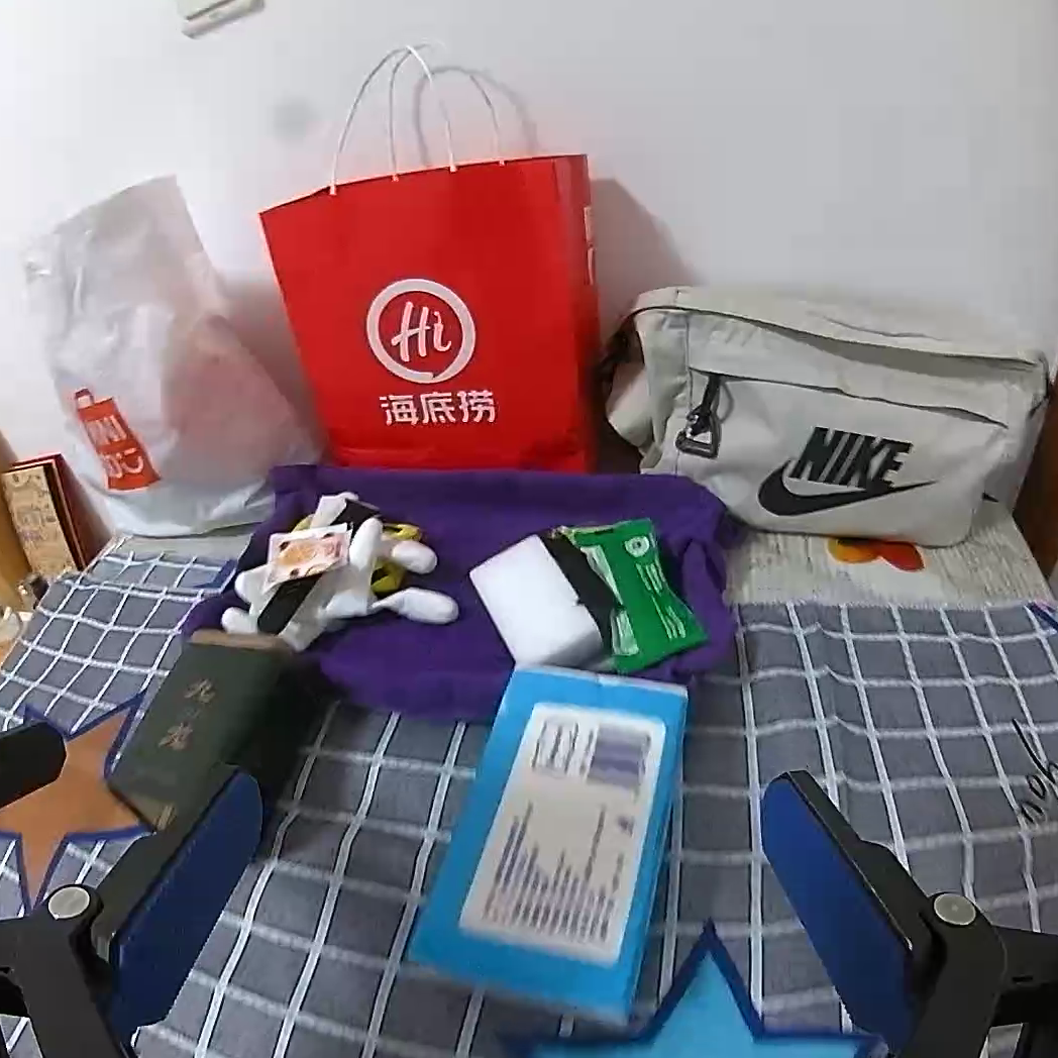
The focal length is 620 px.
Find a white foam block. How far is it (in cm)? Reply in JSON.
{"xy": [536, 610], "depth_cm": 35.6}
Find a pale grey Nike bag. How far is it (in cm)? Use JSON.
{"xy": [828, 419], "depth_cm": 38.3}
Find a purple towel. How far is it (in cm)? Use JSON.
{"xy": [385, 660], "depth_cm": 37.7}
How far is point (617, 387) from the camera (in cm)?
47.0
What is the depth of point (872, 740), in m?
0.312
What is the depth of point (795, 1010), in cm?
21.0
